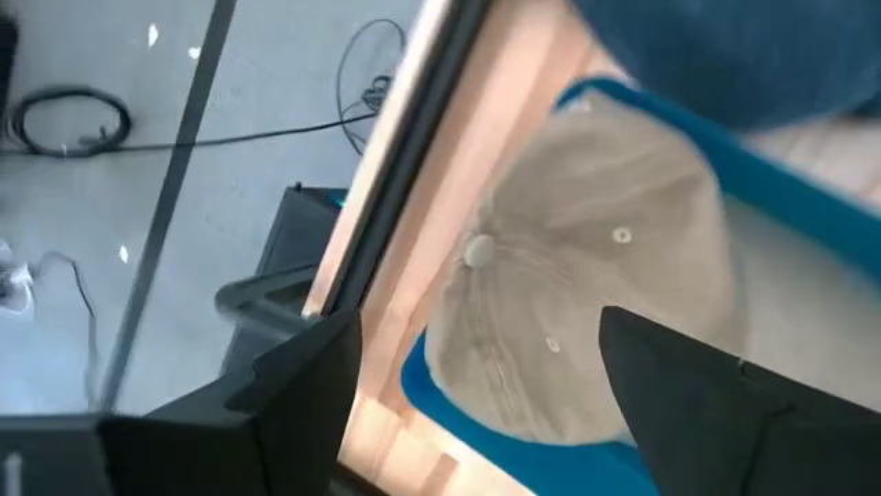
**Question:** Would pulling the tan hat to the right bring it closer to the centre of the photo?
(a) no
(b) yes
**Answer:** (a) no

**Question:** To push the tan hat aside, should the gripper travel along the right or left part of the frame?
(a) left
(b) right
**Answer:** (b) right

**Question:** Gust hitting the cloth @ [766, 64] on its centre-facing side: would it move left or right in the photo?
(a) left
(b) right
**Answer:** (b) right

